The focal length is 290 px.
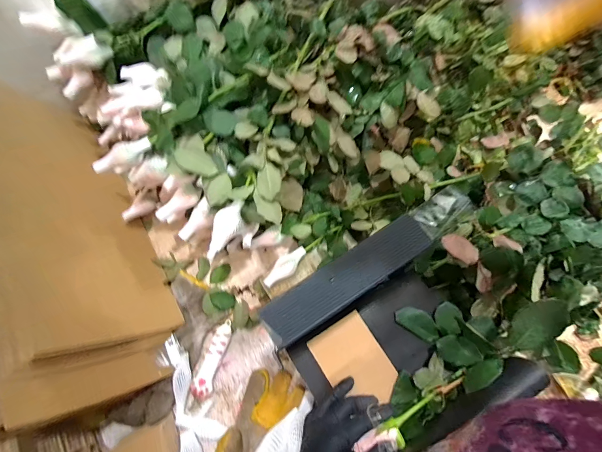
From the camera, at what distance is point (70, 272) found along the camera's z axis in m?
0.429

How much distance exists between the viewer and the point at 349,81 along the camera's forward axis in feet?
1.711

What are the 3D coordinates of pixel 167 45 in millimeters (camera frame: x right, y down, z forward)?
(-231, -312, 496)

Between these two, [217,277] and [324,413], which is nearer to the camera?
[324,413]

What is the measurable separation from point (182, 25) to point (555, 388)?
2.808ft

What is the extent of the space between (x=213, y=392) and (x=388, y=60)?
2.181 ft

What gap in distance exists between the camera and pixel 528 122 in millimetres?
673

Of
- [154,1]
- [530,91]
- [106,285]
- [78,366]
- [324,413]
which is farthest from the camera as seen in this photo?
[530,91]

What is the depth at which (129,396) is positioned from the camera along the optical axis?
440 mm

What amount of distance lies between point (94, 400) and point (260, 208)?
1.119 feet

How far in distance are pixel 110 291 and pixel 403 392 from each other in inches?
17.96

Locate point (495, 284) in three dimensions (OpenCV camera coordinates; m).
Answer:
(0.262, 0.079, 0.388)

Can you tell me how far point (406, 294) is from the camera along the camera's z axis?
0.402 meters

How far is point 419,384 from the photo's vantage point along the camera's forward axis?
0.344m

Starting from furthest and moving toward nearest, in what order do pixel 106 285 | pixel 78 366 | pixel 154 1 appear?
pixel 154 1 → pixel 106 285 → pixel 78 366

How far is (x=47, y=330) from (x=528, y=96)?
1.005m

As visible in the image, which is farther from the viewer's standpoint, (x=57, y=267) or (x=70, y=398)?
(x=57, y=267)

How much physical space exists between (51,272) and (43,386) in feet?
0.513

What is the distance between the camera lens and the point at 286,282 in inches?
19.76

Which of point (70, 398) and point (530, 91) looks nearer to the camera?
point (70, 398)

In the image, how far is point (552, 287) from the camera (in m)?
0.399

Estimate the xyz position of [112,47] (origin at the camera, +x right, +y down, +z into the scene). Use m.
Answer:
(-0.330, -0.312, 0.503)

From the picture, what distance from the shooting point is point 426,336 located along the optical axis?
0.384m
